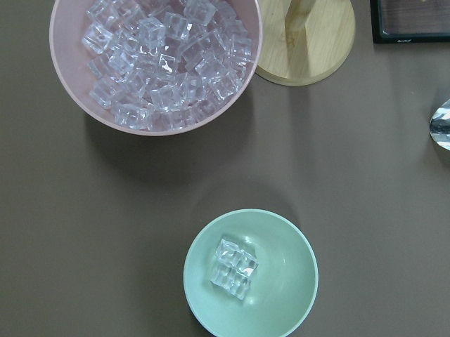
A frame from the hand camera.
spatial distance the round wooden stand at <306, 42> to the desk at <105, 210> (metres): 0.31
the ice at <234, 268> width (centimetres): 4
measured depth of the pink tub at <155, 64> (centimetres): 35
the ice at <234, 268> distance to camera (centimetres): 37
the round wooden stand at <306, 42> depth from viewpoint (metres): 0.39
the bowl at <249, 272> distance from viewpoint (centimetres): 37
